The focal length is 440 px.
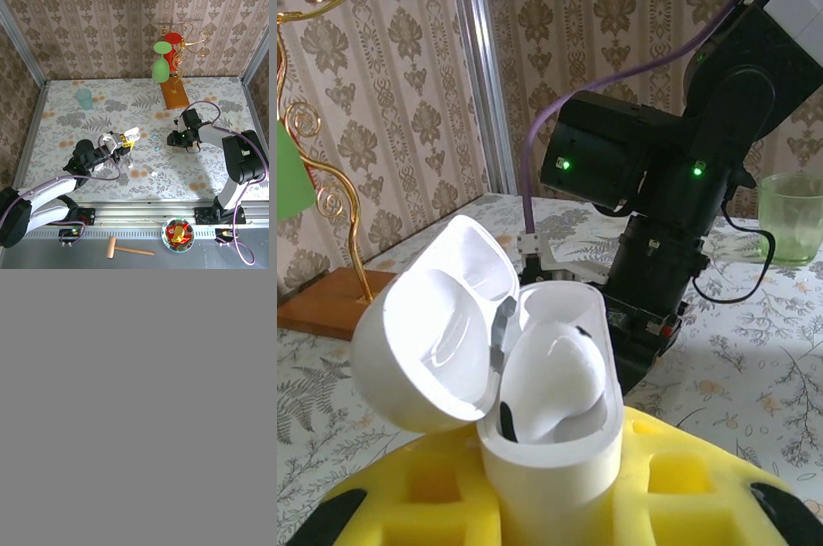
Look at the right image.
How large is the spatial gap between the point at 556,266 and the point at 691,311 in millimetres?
201

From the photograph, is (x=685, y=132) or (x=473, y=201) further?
(x=473, y=201)

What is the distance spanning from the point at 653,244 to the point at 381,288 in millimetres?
381

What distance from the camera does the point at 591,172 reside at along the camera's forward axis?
0.299m

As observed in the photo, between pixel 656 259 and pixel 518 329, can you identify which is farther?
pixel 656 259

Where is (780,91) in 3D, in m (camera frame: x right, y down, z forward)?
(0.129, -0.102, 0.246)

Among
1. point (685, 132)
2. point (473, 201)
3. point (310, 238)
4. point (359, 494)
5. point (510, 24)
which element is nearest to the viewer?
point (359, 494)

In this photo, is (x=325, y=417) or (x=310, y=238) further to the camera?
(x=310, y=238)

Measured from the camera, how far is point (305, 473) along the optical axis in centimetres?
34.3

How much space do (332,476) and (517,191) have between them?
26.89 inches

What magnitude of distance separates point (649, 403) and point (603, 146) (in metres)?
0.212

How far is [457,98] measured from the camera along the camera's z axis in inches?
31.32

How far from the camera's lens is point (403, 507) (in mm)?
58

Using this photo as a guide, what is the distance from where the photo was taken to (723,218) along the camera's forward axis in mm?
658

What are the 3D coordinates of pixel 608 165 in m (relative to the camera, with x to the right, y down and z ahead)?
(0.039, -0.072, 0.296)

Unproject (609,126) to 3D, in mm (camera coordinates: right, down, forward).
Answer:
(39, -95, 289)

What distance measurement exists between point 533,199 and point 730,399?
1.796 ft

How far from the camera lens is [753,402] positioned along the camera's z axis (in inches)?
14.00

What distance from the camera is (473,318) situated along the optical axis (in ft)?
0.243

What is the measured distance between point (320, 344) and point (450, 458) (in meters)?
0.493

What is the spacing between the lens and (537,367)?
0.210ft

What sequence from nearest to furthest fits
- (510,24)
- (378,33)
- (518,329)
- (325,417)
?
(518,329) → (325,417) → (378,33) → (510,24)

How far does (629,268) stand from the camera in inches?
12.14
